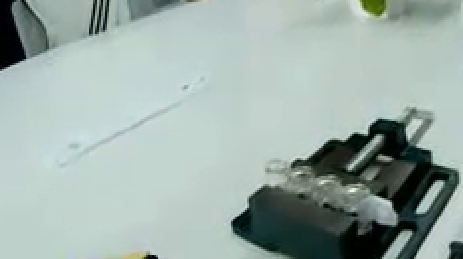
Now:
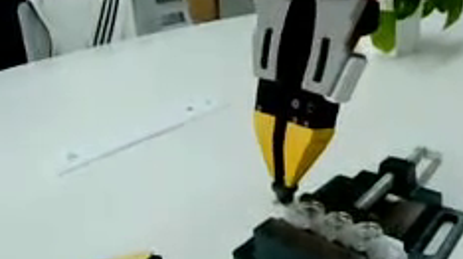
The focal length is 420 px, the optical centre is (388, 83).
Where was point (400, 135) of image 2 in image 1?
[389, 97]
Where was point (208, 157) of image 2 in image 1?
[205, 132]
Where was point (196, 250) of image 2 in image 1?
[197, 223]
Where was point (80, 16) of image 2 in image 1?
[73, 7]
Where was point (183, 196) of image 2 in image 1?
[182, 173]
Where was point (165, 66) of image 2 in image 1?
[160, 47]
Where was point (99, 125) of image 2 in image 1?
[99, 112]
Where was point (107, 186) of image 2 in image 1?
[110, 170]
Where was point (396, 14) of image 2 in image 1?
out of view
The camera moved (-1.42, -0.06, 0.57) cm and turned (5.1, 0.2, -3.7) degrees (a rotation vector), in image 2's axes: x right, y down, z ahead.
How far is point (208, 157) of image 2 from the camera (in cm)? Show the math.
In image 1: (205, 132)
Lens distortion: too large to triangulate
Estimated depth ≈ 43.6 cm
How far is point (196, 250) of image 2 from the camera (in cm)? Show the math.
In image 1: (197, 223)
Lens distortion: too large to triangulate
Estimated depth ≈ 29.0 cm
